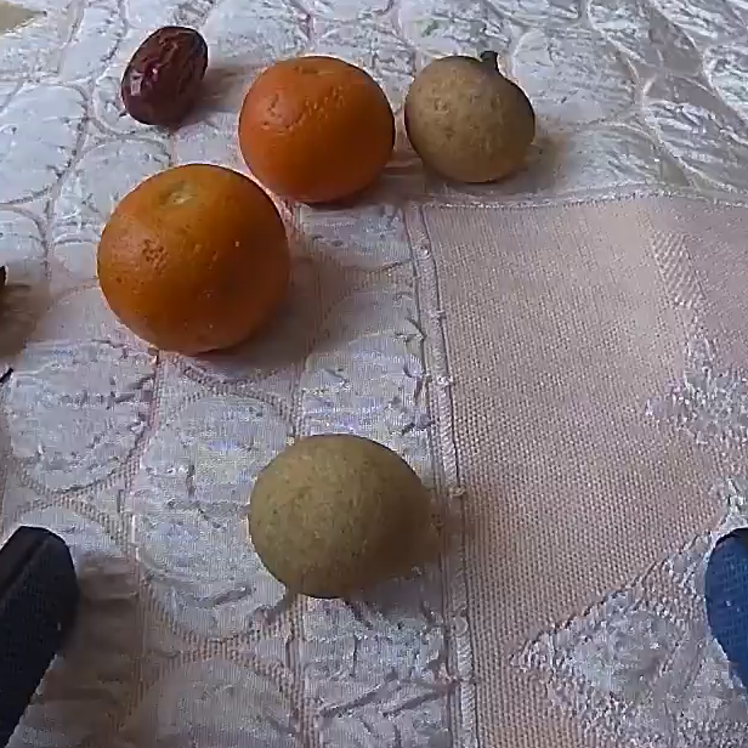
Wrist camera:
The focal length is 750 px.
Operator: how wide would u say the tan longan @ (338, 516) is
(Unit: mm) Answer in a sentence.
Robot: Measured across, the tan longan @ (338, 516) comes to 26 millimetres.
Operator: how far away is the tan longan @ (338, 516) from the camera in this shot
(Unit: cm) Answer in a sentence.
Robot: The tan longan @ (338, 516) sits 9.8 centimetres from the camera.
